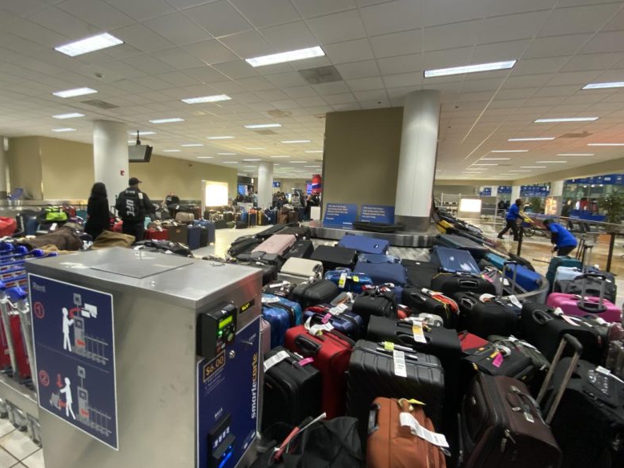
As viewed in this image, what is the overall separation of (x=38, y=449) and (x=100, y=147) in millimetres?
9793

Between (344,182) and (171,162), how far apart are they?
14873mm

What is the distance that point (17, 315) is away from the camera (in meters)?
1.55

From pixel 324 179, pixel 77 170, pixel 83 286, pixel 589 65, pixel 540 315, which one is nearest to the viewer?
pixel 83 286

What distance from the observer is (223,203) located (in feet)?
40.8

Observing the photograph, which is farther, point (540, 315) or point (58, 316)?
point (540, 315)

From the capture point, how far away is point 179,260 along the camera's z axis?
116 centimetres

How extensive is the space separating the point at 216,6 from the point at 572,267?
561cm

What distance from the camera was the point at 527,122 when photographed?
8.08 metres

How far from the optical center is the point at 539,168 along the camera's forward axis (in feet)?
62.2

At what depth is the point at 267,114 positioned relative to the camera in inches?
313

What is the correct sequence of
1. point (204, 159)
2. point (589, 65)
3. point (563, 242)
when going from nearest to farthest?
point (589, 65)
point (563, 242)
point (204, 159)

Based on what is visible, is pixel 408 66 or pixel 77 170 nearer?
pixel 408 66

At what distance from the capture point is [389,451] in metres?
1.21

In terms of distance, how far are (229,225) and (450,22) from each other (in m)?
10.4

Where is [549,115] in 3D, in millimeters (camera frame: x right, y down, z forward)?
(5518, -2771, 7431)

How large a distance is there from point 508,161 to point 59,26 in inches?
716

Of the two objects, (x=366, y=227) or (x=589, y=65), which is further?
(x=366, y=227)

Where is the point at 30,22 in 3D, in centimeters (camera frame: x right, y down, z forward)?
(-355, -266, 354)

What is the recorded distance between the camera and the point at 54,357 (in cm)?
97

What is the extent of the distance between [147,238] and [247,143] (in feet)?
25.1

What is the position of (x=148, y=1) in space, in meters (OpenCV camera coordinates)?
(-1.79, -2.53, 3.14)

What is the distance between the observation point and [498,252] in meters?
5.71
